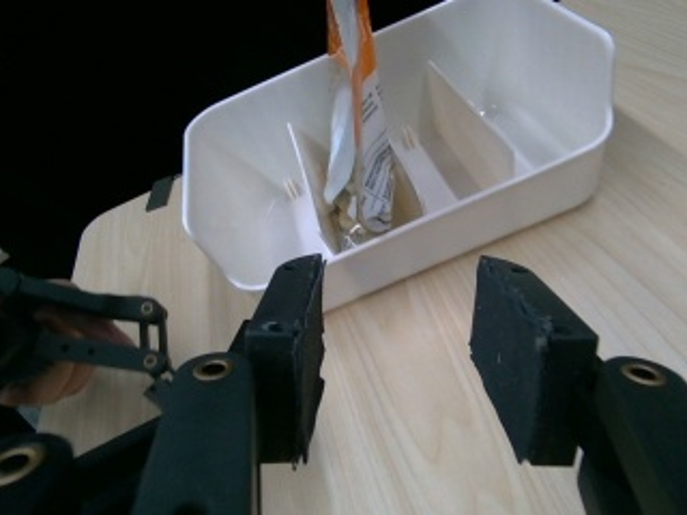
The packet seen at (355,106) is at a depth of 0.249 m.
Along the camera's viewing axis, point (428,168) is 0.342 m out.
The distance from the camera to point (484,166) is 0.290 m.
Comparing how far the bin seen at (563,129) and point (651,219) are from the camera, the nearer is point (651,219).
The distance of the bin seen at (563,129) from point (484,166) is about 0.058 m.
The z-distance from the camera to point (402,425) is 0.230 m.
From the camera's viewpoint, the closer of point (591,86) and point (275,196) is point (591,86).
